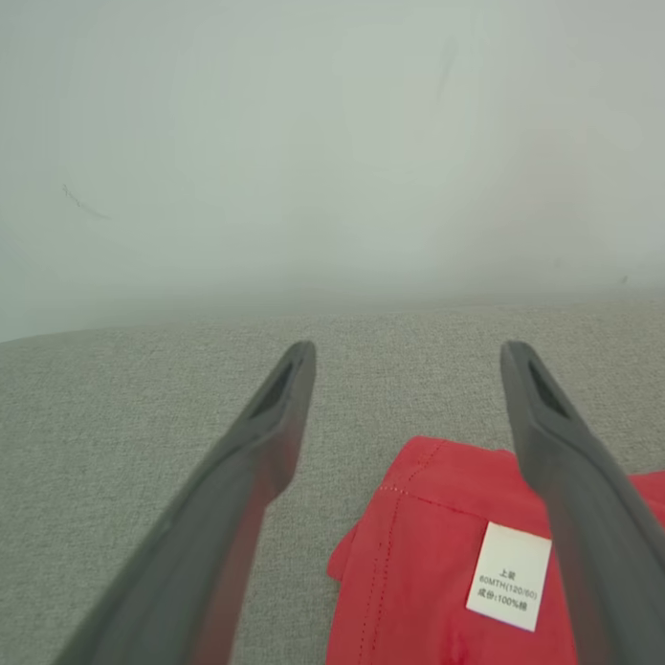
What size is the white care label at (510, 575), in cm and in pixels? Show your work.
Physical size ~ 3.4 cm
Edge pixels: (499, 620), (522, 532)
Size in the image = sqrt((522 - 499)**2 + (620 - 532)**2) = 91 px
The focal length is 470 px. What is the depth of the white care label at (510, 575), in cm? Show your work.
Distance from the camera = focal length * physical size / size in the image = 470 * 3.4 / 91 = 17.6 cm
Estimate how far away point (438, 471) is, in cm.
21.5
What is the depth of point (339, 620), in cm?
17.6
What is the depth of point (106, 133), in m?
0.350
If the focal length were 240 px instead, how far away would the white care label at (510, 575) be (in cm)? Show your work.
Distance from the camera = focal length * physical size / size in the image = 240 * 3.4 / 91 = 9.0 cm
